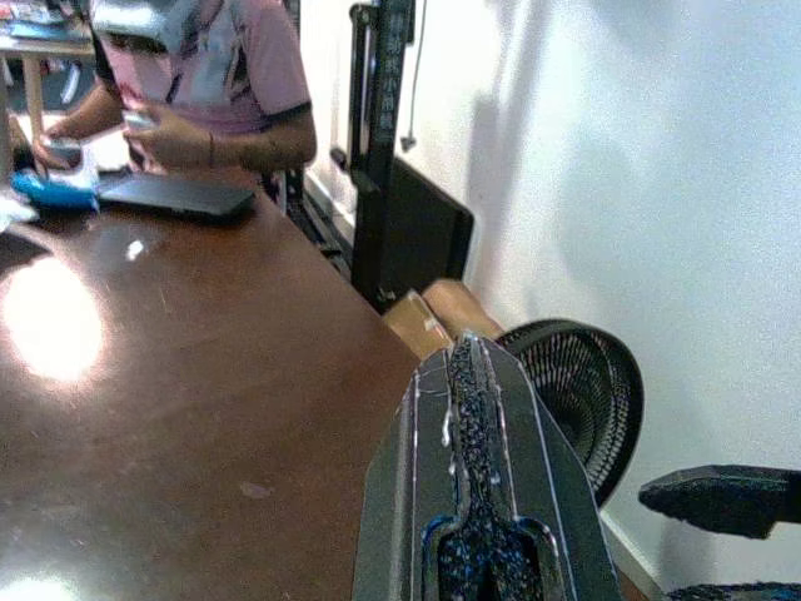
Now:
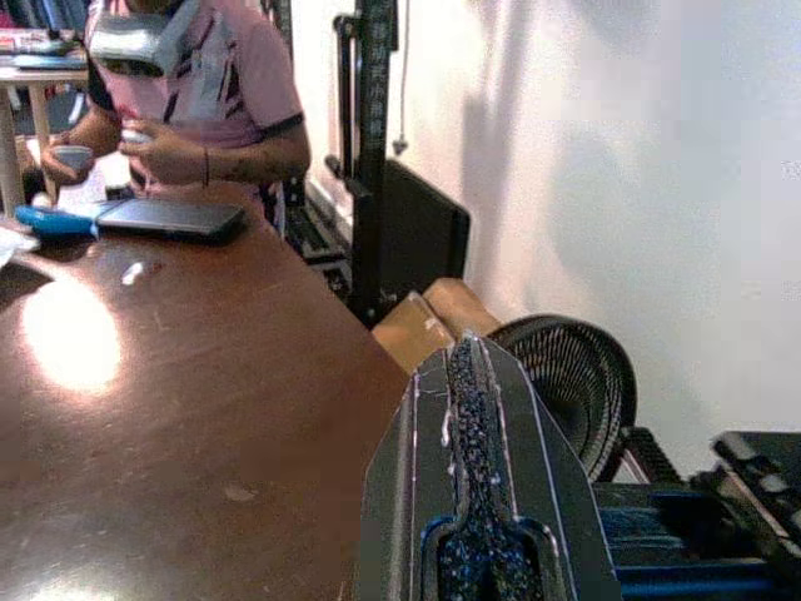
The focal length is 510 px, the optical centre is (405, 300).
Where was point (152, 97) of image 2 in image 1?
[155, 76]
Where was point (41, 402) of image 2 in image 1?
[37, 382]
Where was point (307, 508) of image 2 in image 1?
[328, 509]
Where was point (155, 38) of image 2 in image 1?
[162, 14]
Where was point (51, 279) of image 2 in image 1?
[49, 253]
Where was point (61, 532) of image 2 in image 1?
[59, 525]
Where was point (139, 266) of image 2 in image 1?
[143, 244]
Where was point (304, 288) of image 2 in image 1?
[317, 277]
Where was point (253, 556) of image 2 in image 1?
[272, 559]
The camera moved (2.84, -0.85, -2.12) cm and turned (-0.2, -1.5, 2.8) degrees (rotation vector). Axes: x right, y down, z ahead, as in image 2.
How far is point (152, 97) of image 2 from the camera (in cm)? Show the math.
Match in image 1: (155, 76)
Lens distortion: small
With the camera's turn undone = (155, 76) rotated by (0.2, 1.5, -2.8) degrees = (160, 89)
Shift in x = 160 - 152 = 8 px, too small to triangulate
Depth ≈ 94.8 cm
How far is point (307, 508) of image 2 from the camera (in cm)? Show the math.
Match in image 1: (328, 509)
Lens distortion: small
With the camera's turn undone = (328, 509) rotated by (0.2, 1.5, -2.8) degrees = (352, 509)
Shift in x = 352 - 307 = 45 px
Pixels from centre = 352 - 405 = -53 px
Depth = (focal length × move right - pixels from centre × move ahead) / shift = (510 × 2.84 - (-53) × (-2.12)) / 45 = (1448.4 - 112.36) / 45 = 1336.04 / 45 = 29.7 cm
